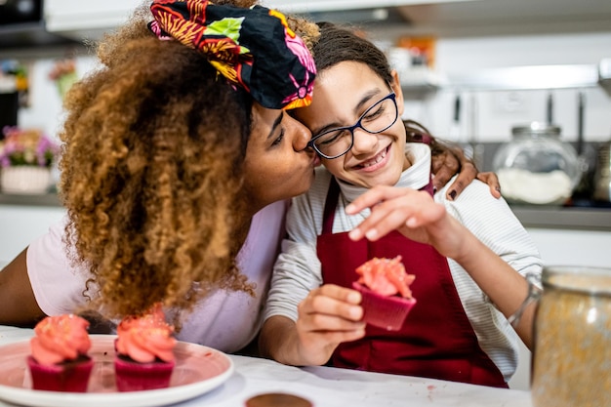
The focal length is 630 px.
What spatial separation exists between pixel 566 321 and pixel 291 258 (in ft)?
2.23

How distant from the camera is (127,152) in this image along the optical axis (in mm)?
788

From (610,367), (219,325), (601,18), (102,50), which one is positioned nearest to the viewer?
(610,367)

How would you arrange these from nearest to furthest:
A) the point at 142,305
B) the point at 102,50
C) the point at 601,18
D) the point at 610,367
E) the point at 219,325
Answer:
1. the point at 610,367
2. the point at 142,305
3. the point at 102,50
4. the point at 219,325
5. the point at 601,18

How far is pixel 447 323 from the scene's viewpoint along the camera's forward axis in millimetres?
1152

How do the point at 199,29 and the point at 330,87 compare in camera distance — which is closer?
the point at 199,29

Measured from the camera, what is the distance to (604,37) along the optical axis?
2.39m

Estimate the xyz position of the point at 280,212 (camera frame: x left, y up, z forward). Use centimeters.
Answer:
(6, -2, 141)

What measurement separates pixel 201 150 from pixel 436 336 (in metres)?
0.60

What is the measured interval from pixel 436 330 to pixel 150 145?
643mm

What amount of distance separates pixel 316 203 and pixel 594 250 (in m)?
1.03

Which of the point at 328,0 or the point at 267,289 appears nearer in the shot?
the point at 267,289

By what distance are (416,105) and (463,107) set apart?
19 cm

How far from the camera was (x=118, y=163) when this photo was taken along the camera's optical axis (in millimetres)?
796

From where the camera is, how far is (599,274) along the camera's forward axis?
71 cm

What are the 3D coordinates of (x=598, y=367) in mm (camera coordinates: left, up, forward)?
(-296, -165, 637)

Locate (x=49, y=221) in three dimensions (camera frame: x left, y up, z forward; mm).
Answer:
(1086, -74, 2678)

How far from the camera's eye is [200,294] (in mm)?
961

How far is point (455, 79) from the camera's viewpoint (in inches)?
101

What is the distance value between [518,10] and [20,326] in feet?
6.65

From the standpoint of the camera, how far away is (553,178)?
2047 mm

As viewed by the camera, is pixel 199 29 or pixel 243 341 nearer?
pixel 199 29

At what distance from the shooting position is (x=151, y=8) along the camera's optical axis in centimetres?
99
